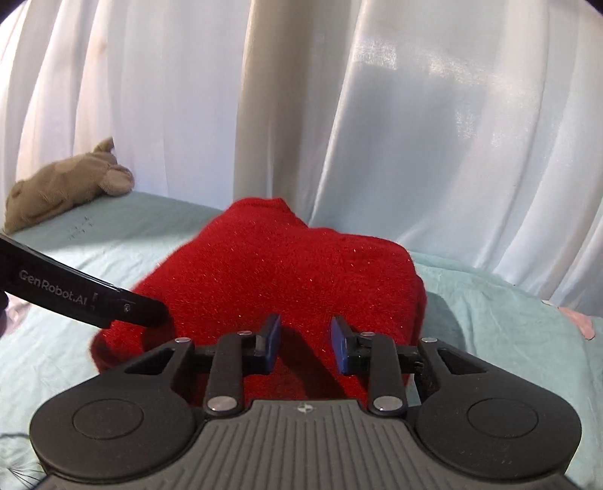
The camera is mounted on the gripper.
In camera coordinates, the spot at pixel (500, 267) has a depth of 419 millimetres.
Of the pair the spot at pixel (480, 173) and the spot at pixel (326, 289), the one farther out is the spot at pixel (480, 173).
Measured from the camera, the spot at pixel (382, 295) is 199 millimetres away.
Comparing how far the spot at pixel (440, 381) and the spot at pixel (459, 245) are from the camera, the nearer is the spot at pixel (440, 381).
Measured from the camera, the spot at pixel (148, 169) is 541 millimetres away.
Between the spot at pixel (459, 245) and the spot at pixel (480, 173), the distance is 132 millimetres.
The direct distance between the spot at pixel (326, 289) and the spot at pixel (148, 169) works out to 548 millimetres.
